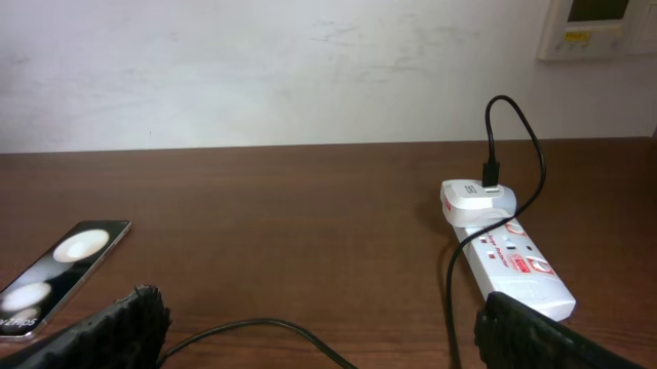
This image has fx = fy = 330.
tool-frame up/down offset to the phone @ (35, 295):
16 centimetres down
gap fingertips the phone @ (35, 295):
37 centimetres
